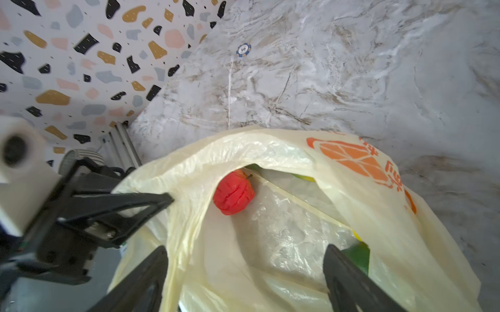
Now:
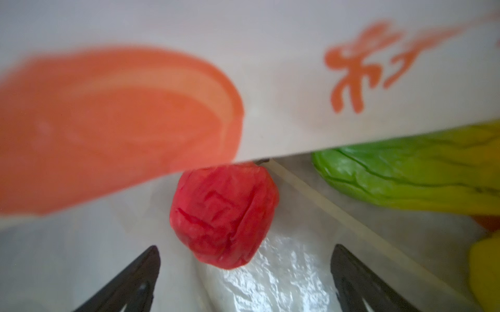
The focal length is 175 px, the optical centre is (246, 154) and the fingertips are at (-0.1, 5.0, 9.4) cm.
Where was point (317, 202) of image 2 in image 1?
[274, 190]
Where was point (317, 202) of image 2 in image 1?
[274, 190]
